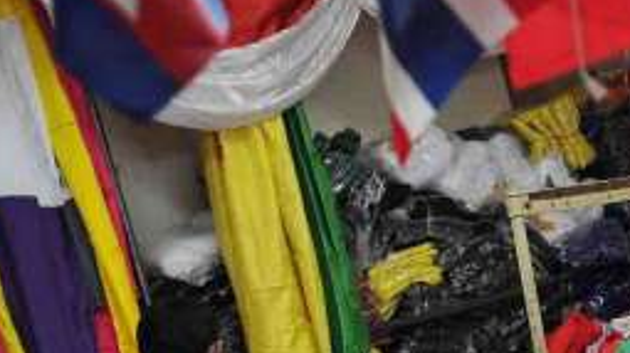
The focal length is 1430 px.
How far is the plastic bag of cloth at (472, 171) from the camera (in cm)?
498.0
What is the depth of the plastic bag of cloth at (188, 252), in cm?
459.4
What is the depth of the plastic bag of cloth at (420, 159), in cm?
488.7
